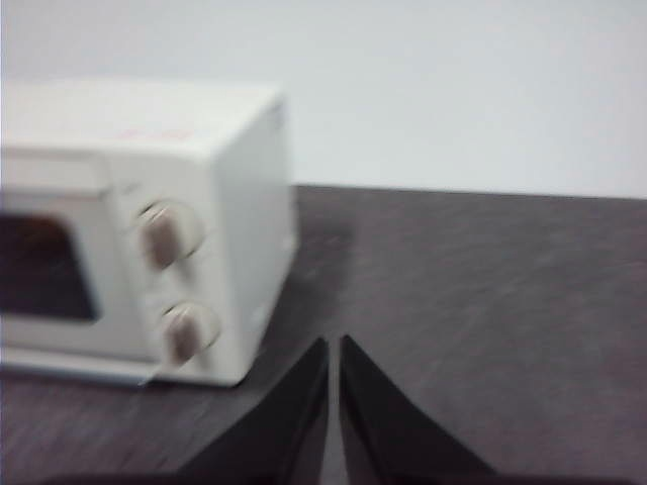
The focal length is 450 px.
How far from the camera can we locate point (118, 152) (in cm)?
25.2

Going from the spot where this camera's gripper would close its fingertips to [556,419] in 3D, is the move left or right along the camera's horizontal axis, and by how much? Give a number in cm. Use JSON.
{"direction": "right", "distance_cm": 16.9}

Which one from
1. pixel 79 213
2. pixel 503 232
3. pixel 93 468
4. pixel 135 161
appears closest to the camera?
pixel 135 161

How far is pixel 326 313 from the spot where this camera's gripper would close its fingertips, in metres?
0.334

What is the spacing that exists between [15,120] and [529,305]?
0.467 m

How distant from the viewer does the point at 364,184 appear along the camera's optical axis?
0.755 m

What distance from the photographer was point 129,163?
255 mm

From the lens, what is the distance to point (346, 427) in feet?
0.335

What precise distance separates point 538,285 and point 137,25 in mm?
649

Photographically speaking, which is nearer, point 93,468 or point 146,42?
point 93,468

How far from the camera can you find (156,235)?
0.254 m

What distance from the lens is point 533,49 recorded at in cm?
63.5

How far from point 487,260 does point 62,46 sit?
2.271ft

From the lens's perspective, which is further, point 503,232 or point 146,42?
point 146,42

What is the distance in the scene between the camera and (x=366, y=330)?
16.98 inches

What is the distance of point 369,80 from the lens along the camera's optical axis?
0.674 meters

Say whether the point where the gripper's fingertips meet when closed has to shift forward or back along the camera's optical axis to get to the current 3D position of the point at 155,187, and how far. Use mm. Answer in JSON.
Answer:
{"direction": "forward", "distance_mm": 137}

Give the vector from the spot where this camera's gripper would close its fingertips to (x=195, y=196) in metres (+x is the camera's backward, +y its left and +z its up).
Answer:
(-0.136, 0.078, 0.055)

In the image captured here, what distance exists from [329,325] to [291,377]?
1.133ft

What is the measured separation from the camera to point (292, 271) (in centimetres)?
52.1

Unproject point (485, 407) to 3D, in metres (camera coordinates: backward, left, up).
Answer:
(-0.355, -0.119, -0.129)

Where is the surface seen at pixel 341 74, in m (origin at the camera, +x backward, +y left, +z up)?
(-0.674, -0.014, 0.247)

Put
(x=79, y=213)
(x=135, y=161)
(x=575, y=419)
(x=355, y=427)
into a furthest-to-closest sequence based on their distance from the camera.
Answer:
(x=575, y=419) > (x=79, y=213) > (x=135, y=161) > (x=355, y=427)

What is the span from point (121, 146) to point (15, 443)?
23.0 cm

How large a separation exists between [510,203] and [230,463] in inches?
27.63

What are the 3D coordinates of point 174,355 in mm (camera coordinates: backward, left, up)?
(-298, 102, -74)

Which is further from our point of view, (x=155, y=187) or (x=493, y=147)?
(x=493, y=147)
